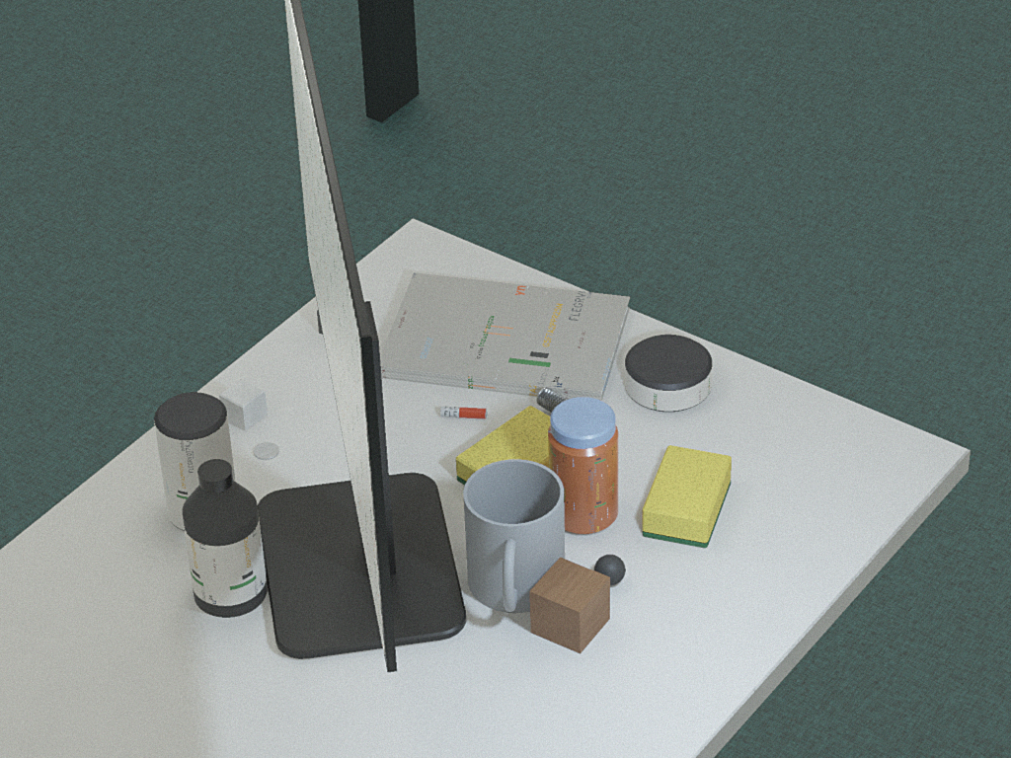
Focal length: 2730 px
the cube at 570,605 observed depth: 2.4 metres.
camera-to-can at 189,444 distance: 2.4 metres.
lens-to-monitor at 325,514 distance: 2.5 metres.
